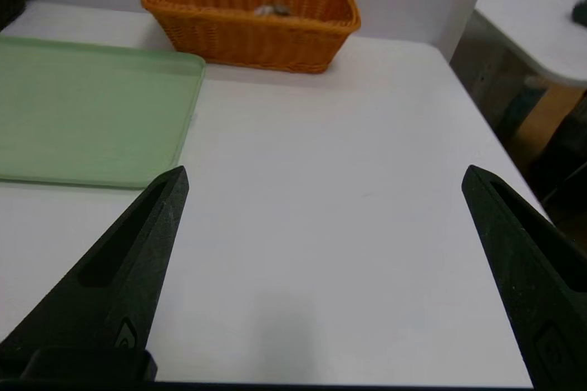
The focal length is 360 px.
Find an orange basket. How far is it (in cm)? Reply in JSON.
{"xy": [212, 24], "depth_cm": 46.3}
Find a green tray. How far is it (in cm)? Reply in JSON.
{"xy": [60, 112], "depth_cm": 41.0}
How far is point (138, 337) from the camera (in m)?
0.080
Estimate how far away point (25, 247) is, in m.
0.293
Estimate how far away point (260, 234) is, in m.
0.329
